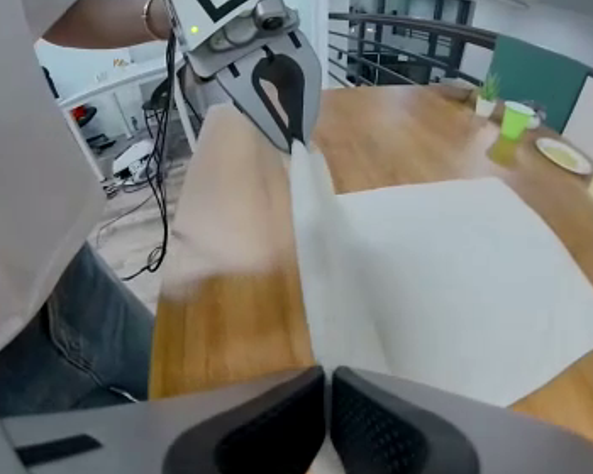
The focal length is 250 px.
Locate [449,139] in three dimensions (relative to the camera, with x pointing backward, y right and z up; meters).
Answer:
(-0.468, 0.324, 0.214)

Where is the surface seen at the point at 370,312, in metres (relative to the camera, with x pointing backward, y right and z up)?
(-0.240, 0.072, -0.076)

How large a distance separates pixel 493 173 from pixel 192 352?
0.539 metres

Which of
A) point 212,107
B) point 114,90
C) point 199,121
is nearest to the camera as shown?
point 212,107

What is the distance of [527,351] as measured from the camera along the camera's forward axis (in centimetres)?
17.9

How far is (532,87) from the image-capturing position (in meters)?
0.562

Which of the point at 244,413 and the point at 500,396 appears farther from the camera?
the point at 500,396

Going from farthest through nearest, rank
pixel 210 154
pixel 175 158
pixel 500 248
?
pixel 175 158 → pixel 210 154 → pixel 500 248

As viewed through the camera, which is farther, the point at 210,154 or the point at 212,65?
the point at 210,154

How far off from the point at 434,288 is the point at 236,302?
0.215m

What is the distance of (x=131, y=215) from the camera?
1.617 m

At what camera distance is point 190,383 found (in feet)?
0.706

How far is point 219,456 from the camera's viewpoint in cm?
4.8

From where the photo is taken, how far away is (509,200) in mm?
326

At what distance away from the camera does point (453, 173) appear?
0.386 metres

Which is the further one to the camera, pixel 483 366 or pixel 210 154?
pixel 210 154

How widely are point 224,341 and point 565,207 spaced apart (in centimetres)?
56.6

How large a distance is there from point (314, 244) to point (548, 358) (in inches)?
10.56

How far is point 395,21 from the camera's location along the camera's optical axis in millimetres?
1343

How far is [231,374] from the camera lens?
218 millimetres

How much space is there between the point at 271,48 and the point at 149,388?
0.339 meters

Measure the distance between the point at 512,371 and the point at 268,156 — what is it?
1.580ft

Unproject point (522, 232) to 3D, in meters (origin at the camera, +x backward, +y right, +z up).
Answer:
(-0.279, 0.318, 0.008)
